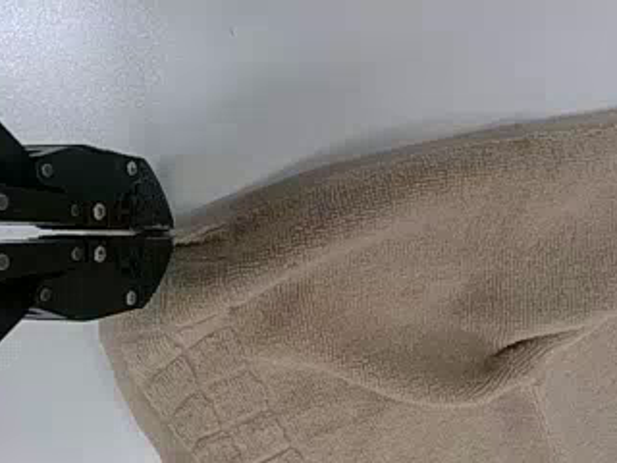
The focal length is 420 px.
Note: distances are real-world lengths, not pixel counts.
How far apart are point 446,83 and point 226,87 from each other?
10.0cm

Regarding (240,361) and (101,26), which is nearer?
(101,26)

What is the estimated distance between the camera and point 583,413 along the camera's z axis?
0.261 meters

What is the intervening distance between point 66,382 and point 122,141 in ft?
0.443

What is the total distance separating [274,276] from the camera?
0.204 metres

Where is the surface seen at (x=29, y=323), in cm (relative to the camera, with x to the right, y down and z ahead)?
(-14.0, 4.6, 21.1)

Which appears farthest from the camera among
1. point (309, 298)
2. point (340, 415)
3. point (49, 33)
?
point (340, 415)

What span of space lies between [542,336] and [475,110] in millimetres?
136

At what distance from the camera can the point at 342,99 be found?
19.1 centimetres

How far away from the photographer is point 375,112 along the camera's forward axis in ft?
0.635

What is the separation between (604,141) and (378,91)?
115 millimetres

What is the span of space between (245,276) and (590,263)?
0.185 m

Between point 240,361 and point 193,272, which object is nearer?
point 193,272

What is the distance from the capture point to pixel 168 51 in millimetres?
179

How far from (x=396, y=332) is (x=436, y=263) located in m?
0.046

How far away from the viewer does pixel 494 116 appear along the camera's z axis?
19.8cm

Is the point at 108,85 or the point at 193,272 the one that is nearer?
the point at 108,85

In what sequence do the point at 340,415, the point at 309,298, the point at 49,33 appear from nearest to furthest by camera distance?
the point at 49,33 < the point at 309,298 < the point at 340,415

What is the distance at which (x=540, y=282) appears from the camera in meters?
0.227

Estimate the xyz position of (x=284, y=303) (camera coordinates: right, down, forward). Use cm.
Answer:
(-1.3, 3.8, 21.9)

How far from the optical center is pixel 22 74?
17.7cm

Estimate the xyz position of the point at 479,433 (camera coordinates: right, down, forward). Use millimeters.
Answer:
(107, 126, 260)

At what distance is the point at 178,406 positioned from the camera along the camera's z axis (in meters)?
0.230
